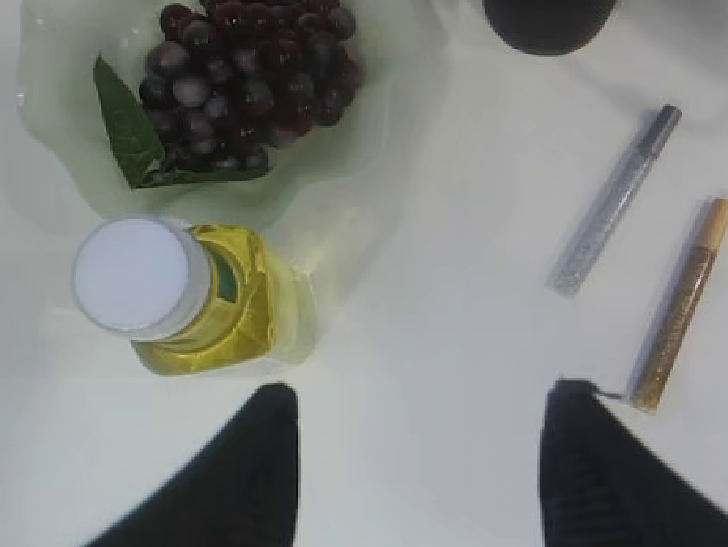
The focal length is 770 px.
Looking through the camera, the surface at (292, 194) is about 414mm away.
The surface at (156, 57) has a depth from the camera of 387mm.
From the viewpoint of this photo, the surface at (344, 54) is 448mm away.
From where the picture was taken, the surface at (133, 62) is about 477mm away.
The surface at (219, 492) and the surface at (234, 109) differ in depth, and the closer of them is the surface at (219, 492).
